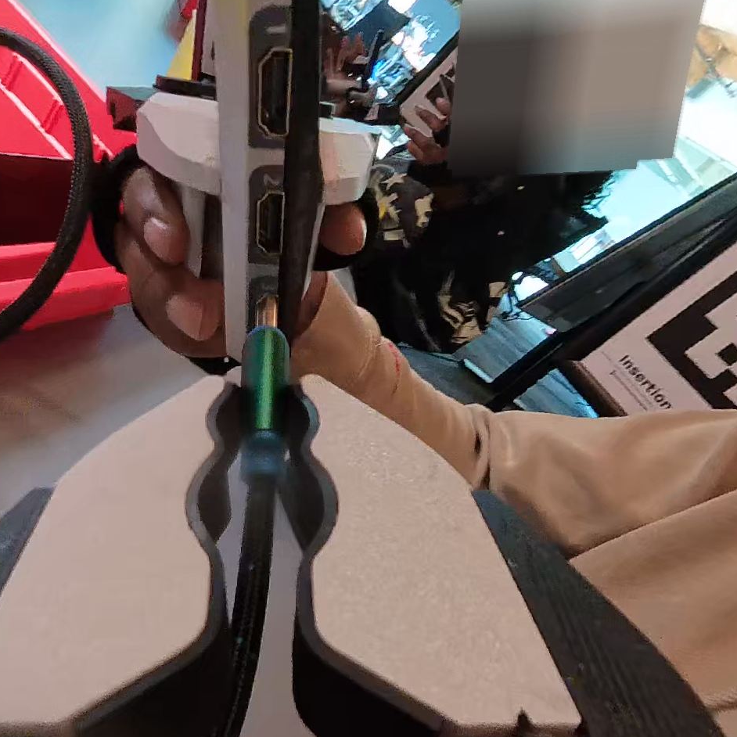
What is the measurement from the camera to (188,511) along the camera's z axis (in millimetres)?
85

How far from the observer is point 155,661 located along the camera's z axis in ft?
0.206

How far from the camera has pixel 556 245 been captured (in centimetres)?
122.6

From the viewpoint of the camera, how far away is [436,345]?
1.231 metres

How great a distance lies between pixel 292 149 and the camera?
129 mm

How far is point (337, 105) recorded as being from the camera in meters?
1.083
